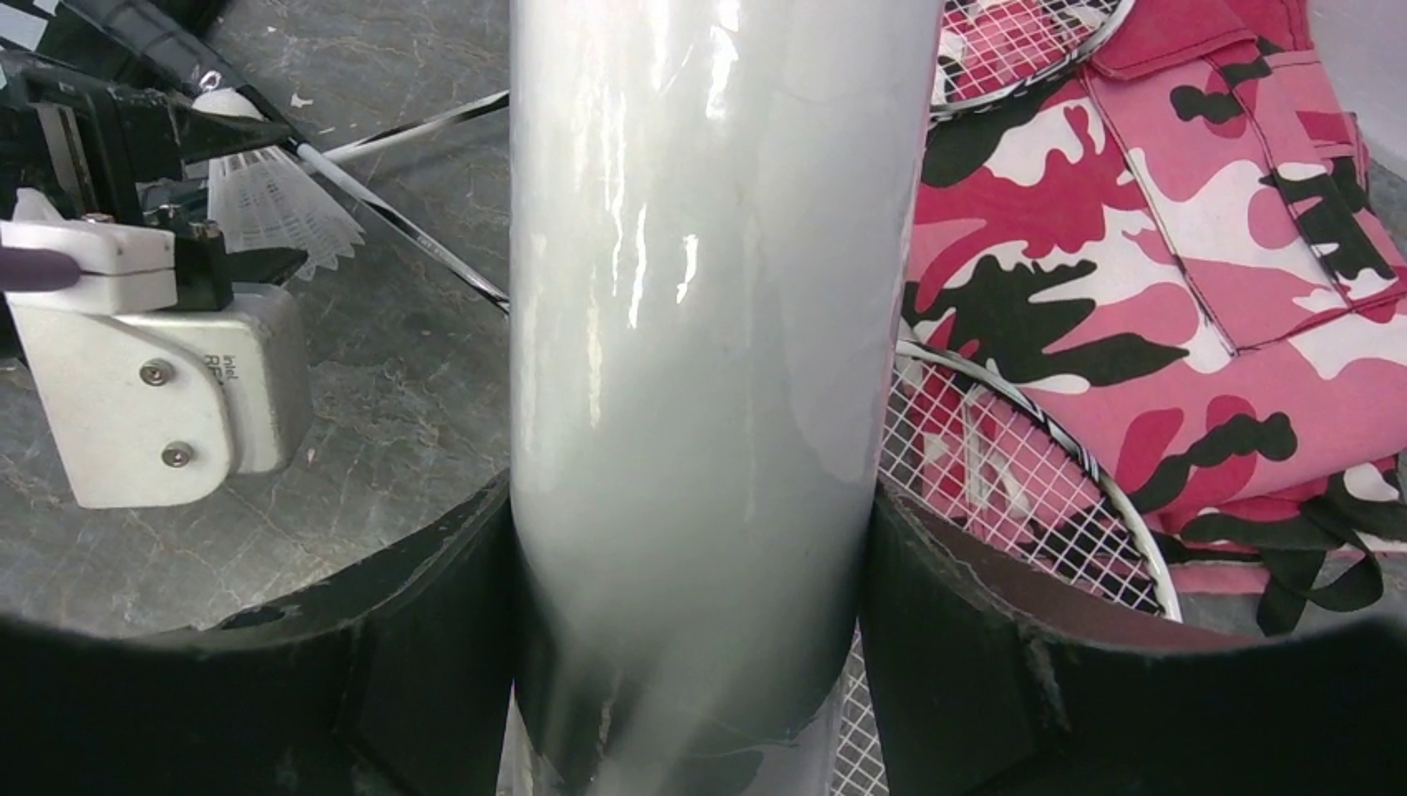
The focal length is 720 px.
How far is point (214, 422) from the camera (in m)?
0.150
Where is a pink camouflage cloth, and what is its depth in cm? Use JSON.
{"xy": [1160, 266], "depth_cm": 33.7}
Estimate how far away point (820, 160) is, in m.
0.090
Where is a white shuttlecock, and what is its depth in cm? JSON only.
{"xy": [276, 211], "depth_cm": 29.1}
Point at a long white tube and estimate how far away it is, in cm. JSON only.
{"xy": [720, 116], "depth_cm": 8.6}
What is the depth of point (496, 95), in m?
0.342
